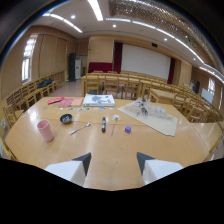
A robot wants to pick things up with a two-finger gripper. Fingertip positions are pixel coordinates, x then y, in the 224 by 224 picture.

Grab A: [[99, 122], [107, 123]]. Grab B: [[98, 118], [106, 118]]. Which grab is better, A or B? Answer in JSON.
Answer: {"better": "A", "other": "slips"}

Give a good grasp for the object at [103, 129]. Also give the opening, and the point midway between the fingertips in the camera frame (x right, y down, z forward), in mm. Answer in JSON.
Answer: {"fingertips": [[100, 124], [107, 125]], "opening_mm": 42, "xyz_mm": [-53, 78, 550]}

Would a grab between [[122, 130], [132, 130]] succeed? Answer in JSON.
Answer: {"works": true}

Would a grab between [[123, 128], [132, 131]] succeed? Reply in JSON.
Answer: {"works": true}

